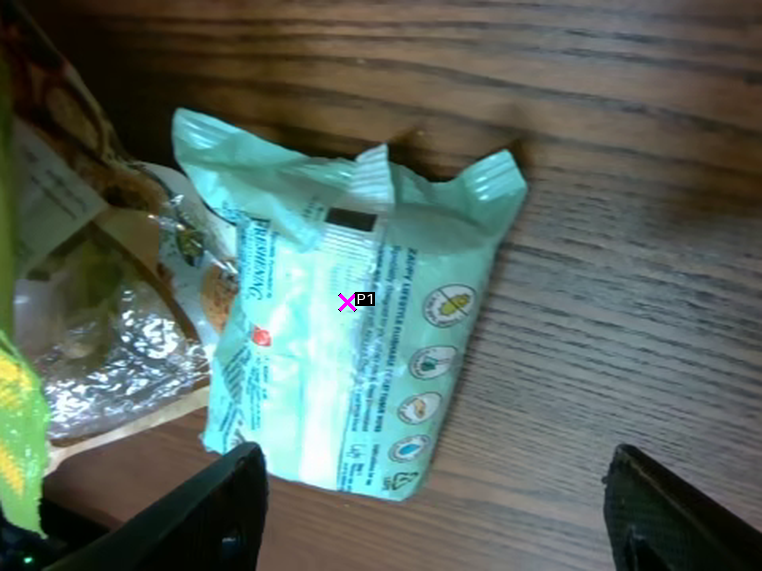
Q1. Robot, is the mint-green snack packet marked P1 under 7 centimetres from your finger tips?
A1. Yes.

